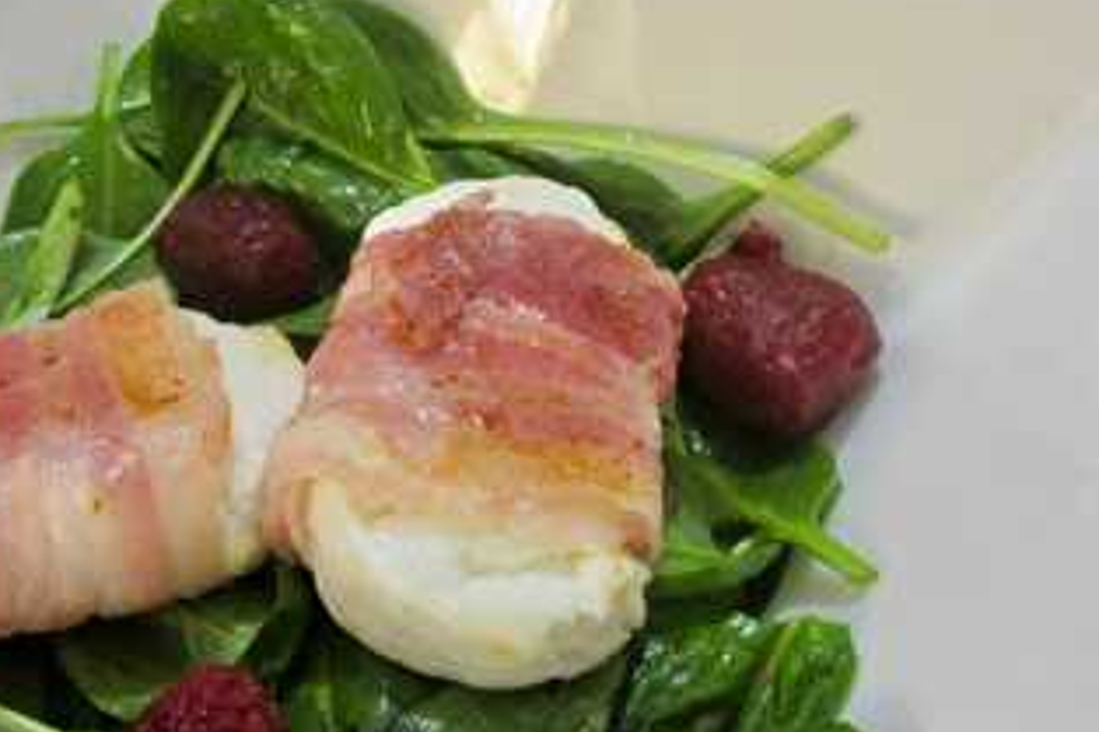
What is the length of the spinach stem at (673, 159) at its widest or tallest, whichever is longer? Approx. 45 mm.
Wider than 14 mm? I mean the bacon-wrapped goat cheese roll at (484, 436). Yep.
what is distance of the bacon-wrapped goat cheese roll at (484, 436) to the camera Approx. 247 mm.
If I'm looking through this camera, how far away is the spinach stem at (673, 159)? Approx. 280 mm.
